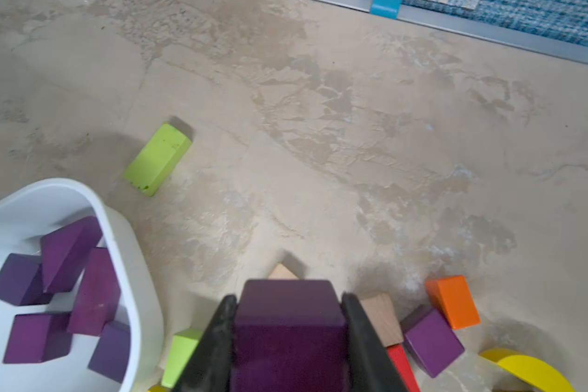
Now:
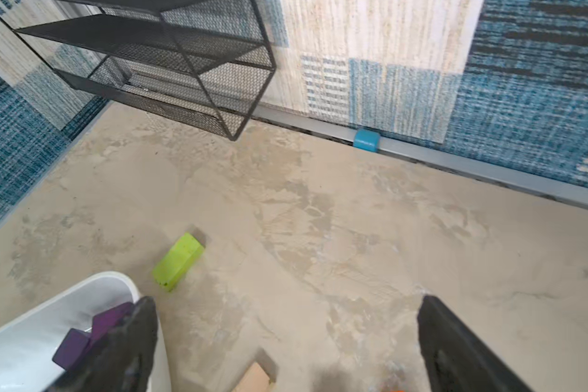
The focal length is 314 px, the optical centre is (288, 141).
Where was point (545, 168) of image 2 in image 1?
[587, 35]
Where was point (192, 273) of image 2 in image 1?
[179, 173]
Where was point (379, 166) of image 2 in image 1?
[403, 36]
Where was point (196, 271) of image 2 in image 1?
[185, 169]
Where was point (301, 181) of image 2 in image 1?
[308, 57]
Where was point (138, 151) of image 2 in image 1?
[75, 26]
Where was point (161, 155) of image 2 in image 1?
[111, 30]
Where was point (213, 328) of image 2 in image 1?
[217, 232]
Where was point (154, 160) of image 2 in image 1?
[101, 37]
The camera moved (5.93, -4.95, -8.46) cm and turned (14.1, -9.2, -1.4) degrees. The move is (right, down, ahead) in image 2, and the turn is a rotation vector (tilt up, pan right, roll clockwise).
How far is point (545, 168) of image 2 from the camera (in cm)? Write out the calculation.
Match in image 1: (587, 35)
Lens distortion: small, but non-square pixels can throw off triangulation
Estimated depth ≈ 37.6 cm
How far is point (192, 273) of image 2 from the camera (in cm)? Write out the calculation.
Match in image 1: (179, 173)
Lens distortion: small, but non-square pixels can throw off triangulation
Estimated depth ≈ 38.1 cm
